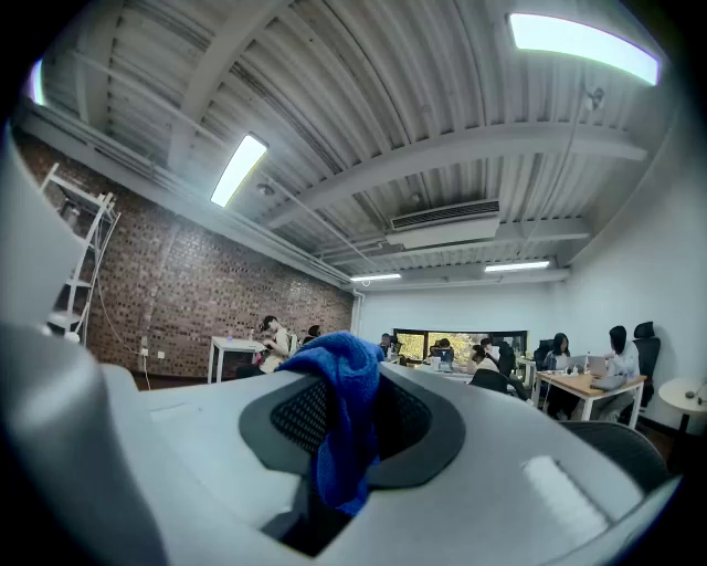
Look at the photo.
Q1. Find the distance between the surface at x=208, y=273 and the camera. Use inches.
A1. Roughly 82.9 in.

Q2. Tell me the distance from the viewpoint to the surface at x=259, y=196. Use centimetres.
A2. Roughly 223.7 cm.

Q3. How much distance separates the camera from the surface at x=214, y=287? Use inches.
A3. Roughly 86.3 in.

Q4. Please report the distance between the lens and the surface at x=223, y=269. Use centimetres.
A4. Roughly 232.8 cm.

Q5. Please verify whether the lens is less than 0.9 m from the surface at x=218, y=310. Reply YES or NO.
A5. NO.

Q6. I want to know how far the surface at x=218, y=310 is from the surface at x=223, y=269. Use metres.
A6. Roughly 0.670 m.

